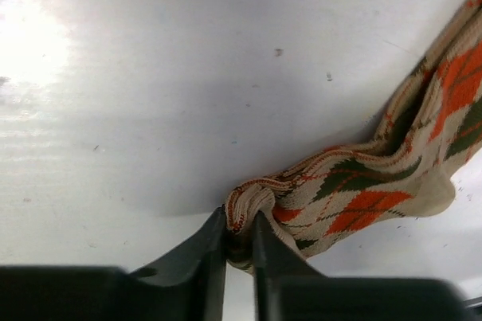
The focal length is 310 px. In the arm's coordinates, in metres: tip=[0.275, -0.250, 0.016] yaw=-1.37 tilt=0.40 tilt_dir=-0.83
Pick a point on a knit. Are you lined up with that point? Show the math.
Knit: pixel (450, 105)
Where the gripper would land: (241, 215)
Error right in the picture ~ 0.103 m
Error up in the picture ~ 0.043 m
Picture right, in the arm's axes = (cos(yaw), sin(yaw)) = (cos(-1.37), sin(-1.37)) = (0.199, -0.980)
Picture up, in the arm's axes = (-sin(yaw), cos(yaw)) = (0.980, 0.199)
Move = error right * picture right + error up * picture up = 0.103 * (0.199, -0.980) + 0.043 * (0.980, 0.199) = (0.063, -0.092) m
New position = tip + move = (0.275, -0.250) + (0.063, -0.092) = (0.338, -0.342) m
Length of the move = sqrt(0.063**2 + (-0.092)**2) = 0.112 m
Lined up (within 0.02 m)? 0.112 >= 0.02, so no
